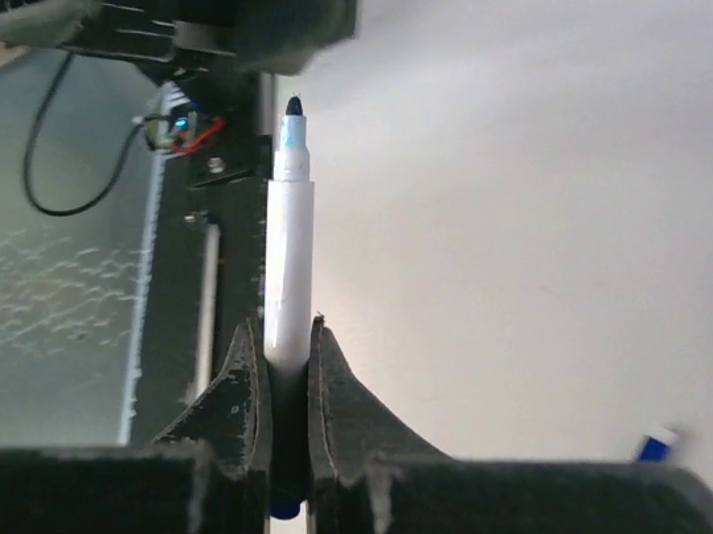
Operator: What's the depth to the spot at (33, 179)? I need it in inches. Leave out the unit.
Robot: 24.5
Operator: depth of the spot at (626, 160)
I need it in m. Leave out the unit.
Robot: 0.401
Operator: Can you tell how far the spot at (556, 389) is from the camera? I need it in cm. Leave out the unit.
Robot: 35.5
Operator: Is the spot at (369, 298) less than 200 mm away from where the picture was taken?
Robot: Nope
